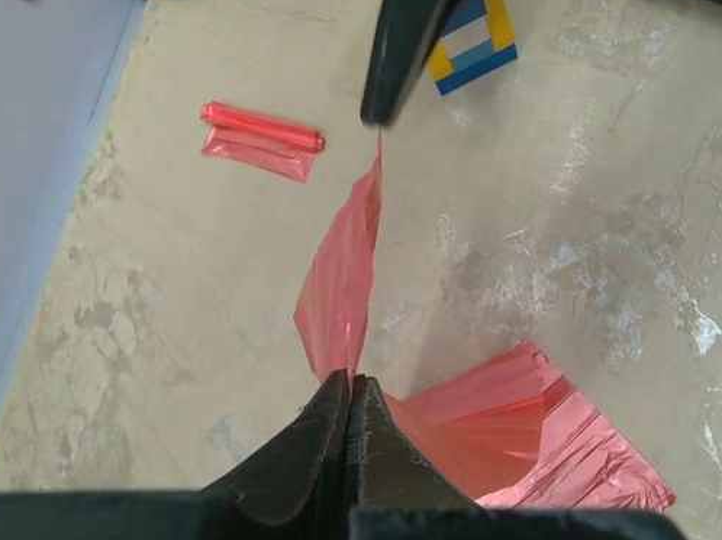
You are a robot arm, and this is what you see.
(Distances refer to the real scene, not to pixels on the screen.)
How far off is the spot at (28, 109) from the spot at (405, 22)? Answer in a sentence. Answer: That's roughly 561 mm.
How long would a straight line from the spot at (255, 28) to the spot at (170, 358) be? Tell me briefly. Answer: Around 308 mm, point to point.
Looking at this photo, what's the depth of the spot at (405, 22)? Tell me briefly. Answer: Approximately 98 mm.
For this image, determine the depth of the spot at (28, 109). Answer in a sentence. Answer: Its depth is about 546 mm.
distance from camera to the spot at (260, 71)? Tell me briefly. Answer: Looks like 516 mm.
